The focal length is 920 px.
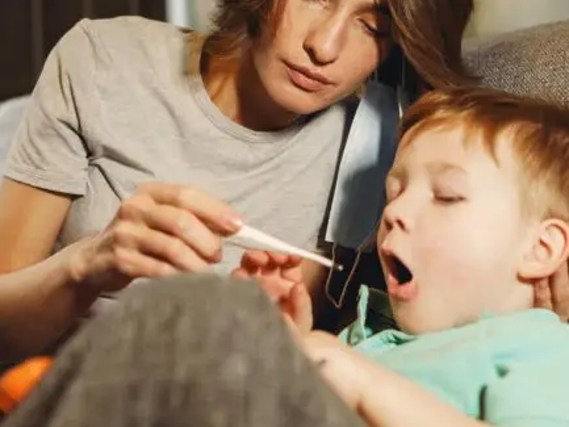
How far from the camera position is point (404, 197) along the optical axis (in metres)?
1.00

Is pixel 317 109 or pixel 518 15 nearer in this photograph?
pixel 317 109

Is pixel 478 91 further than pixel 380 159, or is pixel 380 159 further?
pixel 380 159

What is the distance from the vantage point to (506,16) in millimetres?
5927

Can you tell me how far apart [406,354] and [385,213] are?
17cm

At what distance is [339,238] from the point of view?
1330 millimetres

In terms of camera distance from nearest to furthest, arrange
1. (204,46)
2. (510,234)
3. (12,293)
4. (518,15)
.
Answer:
(510,234) → (12,293) → (204,46) → (518,15)

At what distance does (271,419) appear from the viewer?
0.58 meters

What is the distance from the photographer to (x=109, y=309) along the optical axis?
24.6 inches

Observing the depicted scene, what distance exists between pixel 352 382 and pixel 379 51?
0.64 m

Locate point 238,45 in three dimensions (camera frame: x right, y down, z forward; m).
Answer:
(-0.07, -0.25, 1.37)

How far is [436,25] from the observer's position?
4.03ft

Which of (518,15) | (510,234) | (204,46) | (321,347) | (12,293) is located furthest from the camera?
(518,15)

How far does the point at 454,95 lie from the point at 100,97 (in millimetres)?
523

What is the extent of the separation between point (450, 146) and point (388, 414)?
1.26ft

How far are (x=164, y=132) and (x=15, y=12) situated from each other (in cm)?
238

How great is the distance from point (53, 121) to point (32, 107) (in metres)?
0.05

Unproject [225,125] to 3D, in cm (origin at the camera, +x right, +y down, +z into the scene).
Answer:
(-9, -13, 134)

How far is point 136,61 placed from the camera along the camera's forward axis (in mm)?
1352

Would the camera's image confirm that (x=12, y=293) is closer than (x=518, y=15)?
Yes

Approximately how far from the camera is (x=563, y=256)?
0.99 m

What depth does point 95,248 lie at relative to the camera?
1.02 m

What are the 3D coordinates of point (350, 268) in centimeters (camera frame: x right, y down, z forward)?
(9, 8, 132)
